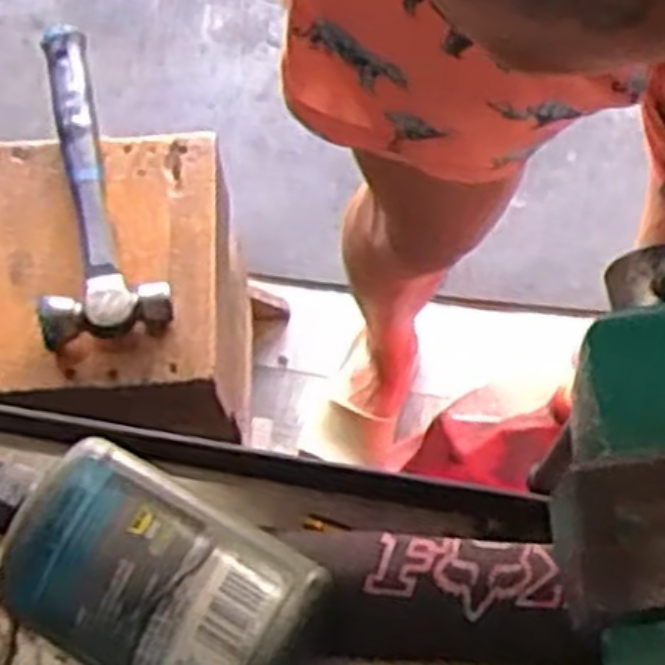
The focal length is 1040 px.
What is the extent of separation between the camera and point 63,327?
873mm

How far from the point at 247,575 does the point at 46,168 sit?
74.9cm

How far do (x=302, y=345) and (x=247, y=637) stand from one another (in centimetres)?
103.9

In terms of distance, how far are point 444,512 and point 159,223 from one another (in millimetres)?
639

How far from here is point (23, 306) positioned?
94.5 centimetres

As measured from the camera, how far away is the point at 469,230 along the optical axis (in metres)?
0.779

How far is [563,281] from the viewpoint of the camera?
139.4 cm

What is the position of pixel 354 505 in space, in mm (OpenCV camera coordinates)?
(8, 62, 384)

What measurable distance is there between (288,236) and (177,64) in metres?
0.367

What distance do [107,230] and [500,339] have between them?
0.596 metres

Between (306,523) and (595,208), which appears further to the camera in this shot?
(595,208)

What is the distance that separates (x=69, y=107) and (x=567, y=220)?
719mm

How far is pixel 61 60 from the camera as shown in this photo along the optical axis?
1023mm

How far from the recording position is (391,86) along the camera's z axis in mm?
597

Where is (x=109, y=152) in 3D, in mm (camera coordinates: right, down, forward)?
(-211, -172, 995)

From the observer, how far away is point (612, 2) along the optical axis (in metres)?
0.188

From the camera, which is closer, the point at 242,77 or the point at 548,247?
the point at 548,247

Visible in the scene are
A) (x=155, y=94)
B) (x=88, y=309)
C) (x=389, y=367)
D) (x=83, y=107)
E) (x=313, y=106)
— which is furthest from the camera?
(x=155, y=94)

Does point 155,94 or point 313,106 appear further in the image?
point 155,94

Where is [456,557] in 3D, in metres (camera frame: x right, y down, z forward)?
(0.042, 0.074, 0.352)

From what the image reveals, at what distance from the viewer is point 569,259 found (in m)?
1.407

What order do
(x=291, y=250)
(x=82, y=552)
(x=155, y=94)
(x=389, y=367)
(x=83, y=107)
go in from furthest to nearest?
(x=155, y=94)
(x=291, y=250)
(x=389, y=367)
(x=83, y=107)
(x=82, y=552)

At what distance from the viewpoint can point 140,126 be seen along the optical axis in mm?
1490
